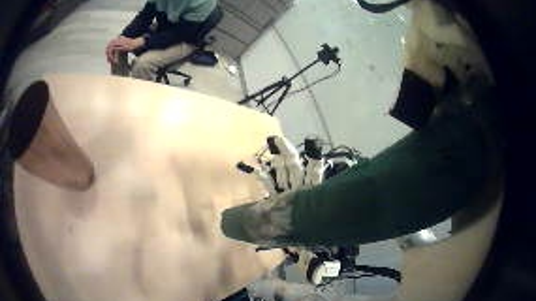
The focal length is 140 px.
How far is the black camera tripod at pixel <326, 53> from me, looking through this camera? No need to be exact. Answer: 25 inches
